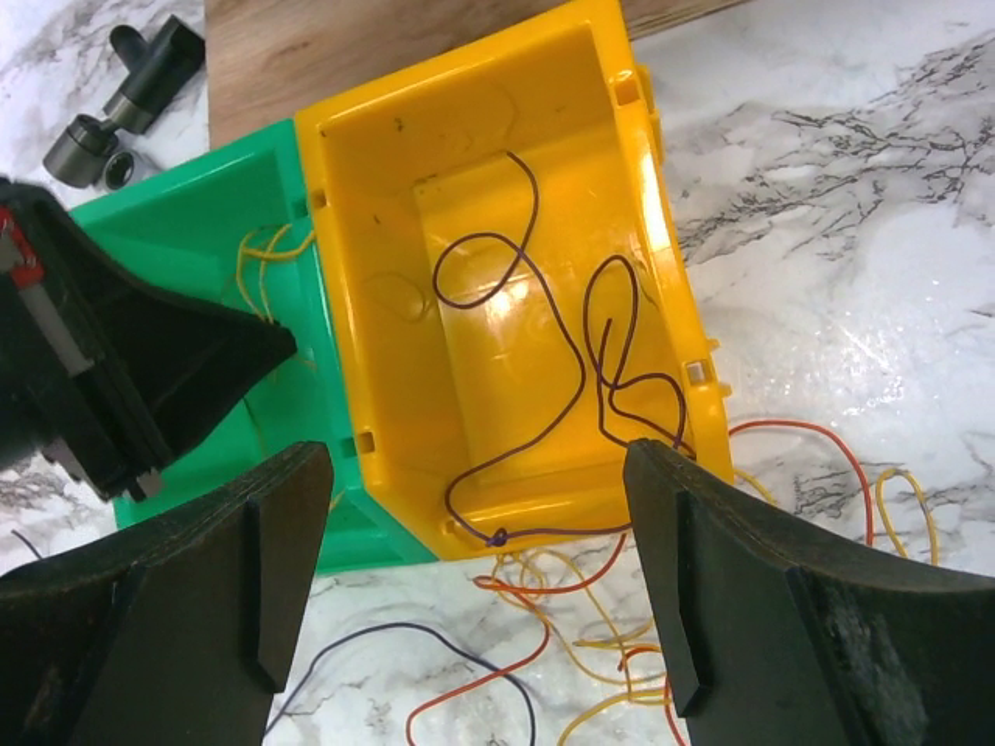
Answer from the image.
Q: Does dragging the wooden board at (282, 55) rightward take it away from the middle of the image?
[a] yes
[b] no
A: b
Q: In an unaltered print of this photo, which half, left or right, should you tell a friend to check for the part of the green plastic bin at (174, 226)?
[a] left
[b] right
A: a
